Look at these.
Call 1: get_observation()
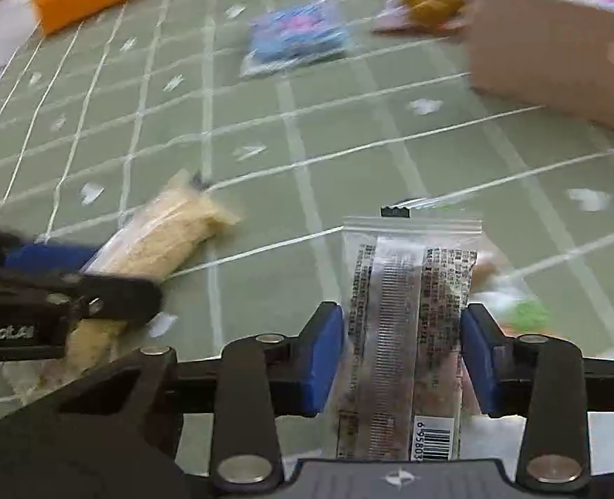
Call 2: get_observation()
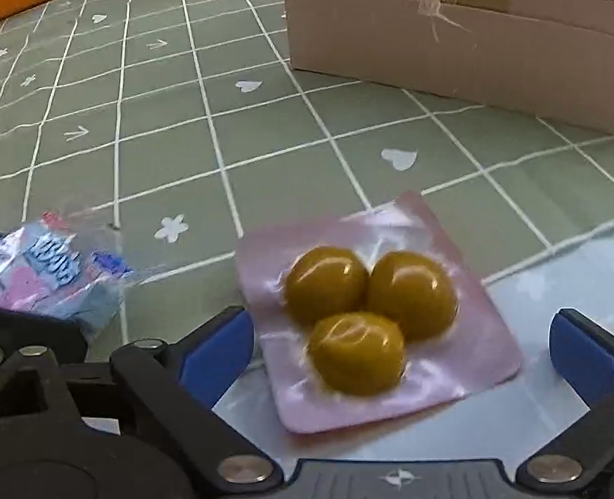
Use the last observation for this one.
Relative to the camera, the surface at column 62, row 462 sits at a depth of 5.9cm.
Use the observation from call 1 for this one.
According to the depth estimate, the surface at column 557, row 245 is 20.2cm from the camera.
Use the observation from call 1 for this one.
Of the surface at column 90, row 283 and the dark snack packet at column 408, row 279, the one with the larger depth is the surface at column 90, row 283.
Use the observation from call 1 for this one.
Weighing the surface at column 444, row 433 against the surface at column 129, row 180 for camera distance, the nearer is the surface at column 444, row 433.
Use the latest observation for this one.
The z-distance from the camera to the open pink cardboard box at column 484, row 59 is 22.4cm.
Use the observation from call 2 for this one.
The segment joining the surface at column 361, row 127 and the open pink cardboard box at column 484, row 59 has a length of 6.7cm.
